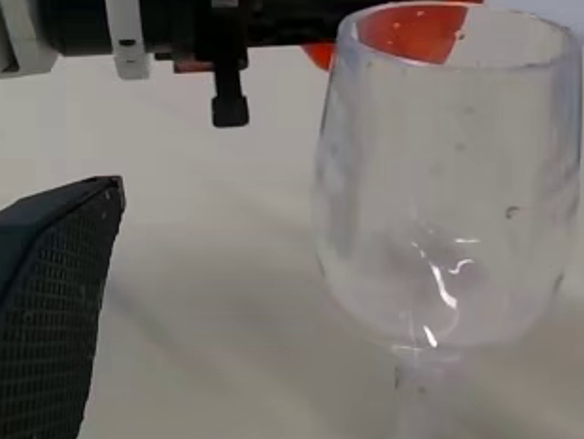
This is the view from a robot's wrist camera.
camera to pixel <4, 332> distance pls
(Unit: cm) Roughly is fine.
7 centimetres
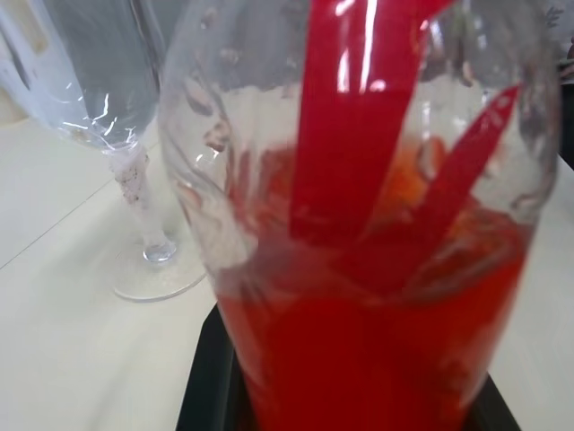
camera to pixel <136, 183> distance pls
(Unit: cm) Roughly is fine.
20 centimetres
